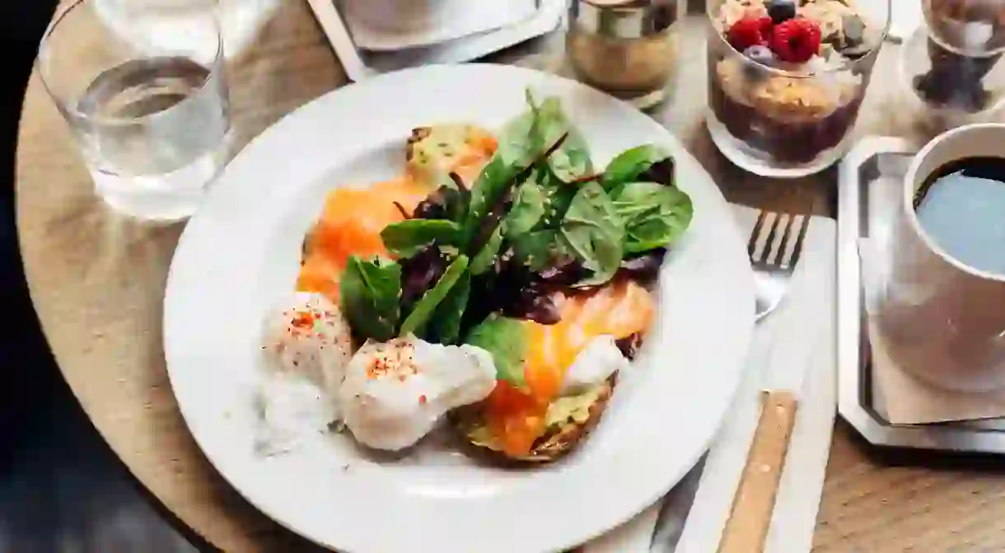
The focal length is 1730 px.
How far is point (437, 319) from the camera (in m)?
0.758
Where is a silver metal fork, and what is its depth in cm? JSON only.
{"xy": [774, 256], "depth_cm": 81.5}
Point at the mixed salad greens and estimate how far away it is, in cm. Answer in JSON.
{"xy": [519, 241], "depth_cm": 77.7}
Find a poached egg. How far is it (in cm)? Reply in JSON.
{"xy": [301, 371], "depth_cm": 75.5}
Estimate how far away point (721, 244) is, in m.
0.798
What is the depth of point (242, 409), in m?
0.749
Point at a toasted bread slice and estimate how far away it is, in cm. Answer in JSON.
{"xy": [556, 434], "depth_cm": 73.8}
